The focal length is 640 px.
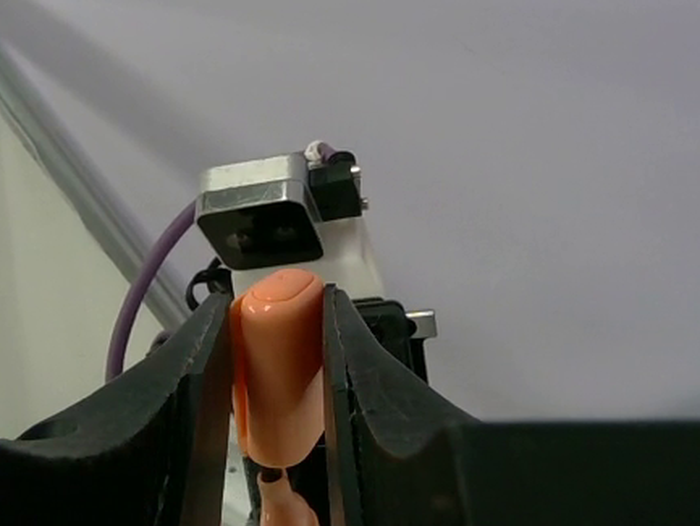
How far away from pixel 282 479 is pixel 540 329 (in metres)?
0.533

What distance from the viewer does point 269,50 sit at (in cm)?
62.6

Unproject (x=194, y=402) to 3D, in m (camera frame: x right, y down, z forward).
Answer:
(-0.023, 0.020, 0.092)

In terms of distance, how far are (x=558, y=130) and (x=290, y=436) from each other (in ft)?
1.718

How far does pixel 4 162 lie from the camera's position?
0.761 m

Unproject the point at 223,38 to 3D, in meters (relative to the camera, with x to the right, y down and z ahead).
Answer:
(-0.129, -0.229, 0.631)

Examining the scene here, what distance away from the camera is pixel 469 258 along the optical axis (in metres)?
0.674

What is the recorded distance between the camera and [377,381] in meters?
0.093

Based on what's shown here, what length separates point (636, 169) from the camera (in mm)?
589

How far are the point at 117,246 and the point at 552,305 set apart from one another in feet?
1.587

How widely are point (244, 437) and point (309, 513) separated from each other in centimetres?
7.3

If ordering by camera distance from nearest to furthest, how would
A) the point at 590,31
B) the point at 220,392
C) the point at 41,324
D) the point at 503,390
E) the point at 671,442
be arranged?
the point at 671,442 → the point at 220,392 → the point at 590,31 → the point at 503,390 → the point at 41,324

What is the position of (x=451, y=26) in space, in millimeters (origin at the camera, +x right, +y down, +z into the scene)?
(92, -214, 574)

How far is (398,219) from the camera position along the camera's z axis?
0.674 metres

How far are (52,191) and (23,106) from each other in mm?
121

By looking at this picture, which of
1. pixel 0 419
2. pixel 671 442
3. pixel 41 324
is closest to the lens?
pixel 671 442

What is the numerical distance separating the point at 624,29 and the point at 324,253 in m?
0.429

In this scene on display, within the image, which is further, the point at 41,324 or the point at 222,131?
the point at 41,324

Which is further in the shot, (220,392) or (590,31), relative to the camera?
(590,31)

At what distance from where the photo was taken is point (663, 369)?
667mm

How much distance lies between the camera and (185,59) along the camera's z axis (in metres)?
0.653

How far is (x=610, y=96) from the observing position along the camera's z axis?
22.33 inches

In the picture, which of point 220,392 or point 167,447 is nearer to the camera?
point 167,447
